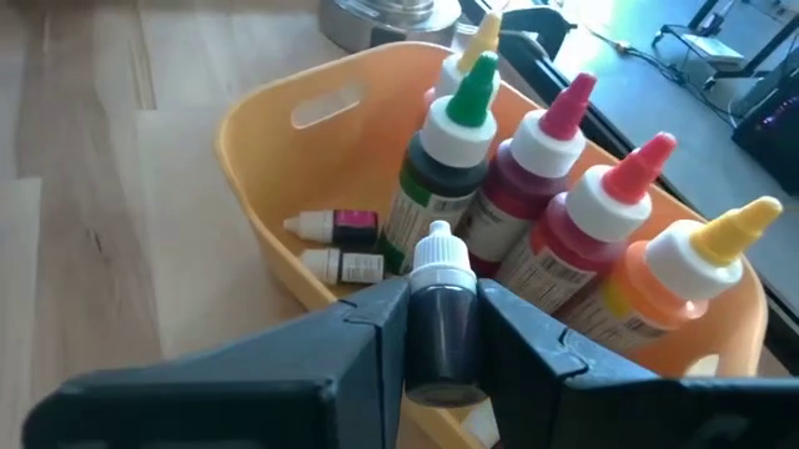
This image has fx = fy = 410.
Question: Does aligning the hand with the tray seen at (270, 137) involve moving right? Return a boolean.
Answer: False

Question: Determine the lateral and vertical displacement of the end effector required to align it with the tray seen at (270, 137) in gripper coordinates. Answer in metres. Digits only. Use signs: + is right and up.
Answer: (-0.070, 0.030)

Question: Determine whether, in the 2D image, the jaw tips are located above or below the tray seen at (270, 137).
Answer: Below

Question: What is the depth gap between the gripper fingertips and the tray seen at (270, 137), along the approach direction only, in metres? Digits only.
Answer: 0.083

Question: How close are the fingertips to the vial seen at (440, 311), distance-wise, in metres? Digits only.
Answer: 0.016

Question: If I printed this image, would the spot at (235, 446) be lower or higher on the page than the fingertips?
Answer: Lower

